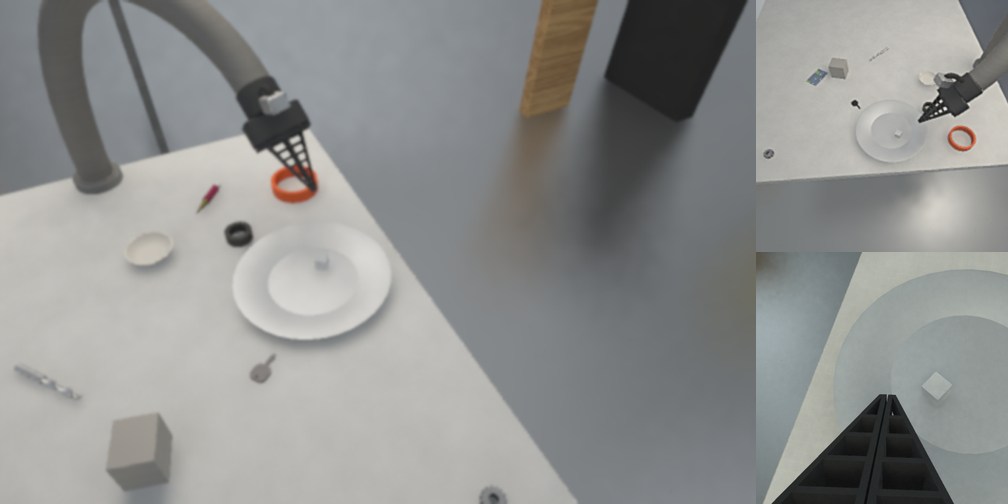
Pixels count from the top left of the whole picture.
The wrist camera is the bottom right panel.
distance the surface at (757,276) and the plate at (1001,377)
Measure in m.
Roughly 1.41 m.
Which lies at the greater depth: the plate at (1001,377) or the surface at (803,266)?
The surface at (803,266), it's more distant.
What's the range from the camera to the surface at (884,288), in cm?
Its depth is about 33 cm.
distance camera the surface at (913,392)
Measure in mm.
Estimated at 262 mm.
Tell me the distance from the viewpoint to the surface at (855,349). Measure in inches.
I'd estimate 11 in.
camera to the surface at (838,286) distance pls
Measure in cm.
About 126 cm.
